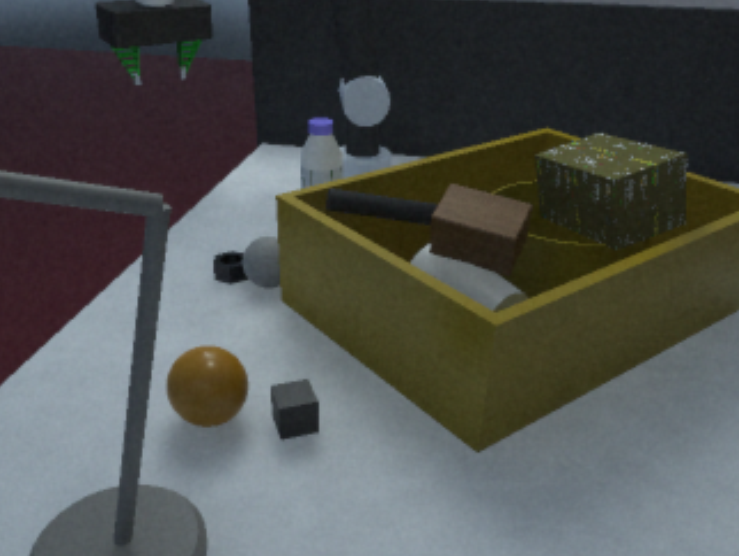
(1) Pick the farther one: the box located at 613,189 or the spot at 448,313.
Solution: the box located at 613,189
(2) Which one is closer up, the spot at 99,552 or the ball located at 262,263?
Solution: the spot at 99,552
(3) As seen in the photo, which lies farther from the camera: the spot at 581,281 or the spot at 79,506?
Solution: the spot at 581,281
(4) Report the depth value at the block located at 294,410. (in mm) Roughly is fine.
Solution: 553mm
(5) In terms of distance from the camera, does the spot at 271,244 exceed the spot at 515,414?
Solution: yes
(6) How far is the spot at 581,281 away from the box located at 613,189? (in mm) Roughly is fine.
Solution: 122mm
